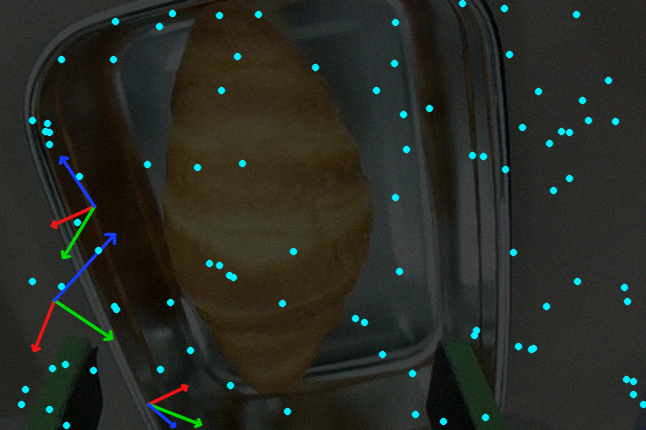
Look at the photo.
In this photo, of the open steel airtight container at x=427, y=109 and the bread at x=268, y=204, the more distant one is the open steel airtight container.
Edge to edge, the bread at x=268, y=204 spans 7 centimetres.
